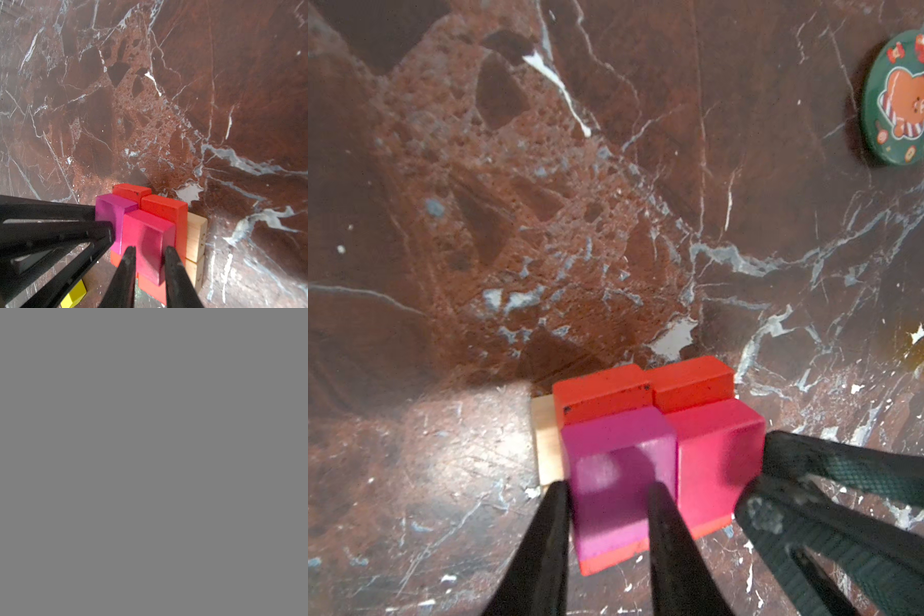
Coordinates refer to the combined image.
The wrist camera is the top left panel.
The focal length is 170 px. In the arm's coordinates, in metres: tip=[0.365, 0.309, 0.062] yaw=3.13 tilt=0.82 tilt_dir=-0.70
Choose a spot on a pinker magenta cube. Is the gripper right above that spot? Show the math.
Pinker magenta cube: at (148, 229)
Going straight down, the gripper lands at: (150, 251)
Error right in the image: about -0.002 m
Error up in the image: about 0.012 m
Image right, in the arm's axes = (cos(yaw), sin(yaw)) = (cos(3.13), sin(3.13)) = (-1.000, 0.012)
Image up, in the arm's axes = (-sin(yaw), cos(yaw)) = (-0.012, -1.000)
Move = error right * image right + error up * image up = -0.002 * (-1.000, 0.012) + 0.012 * (-0.012, -1.000) = (0.002, -0.012) m
Target = tip + move = (0.365, 0.309) + (0.002, -0.012) = (0.367, 0.297) m
Length of the move = sqrt(0.002^2 + (-0.012)^2) = 0.012 m
Lined up (within 0.02 m)? 0.012 < 0.02, so yes
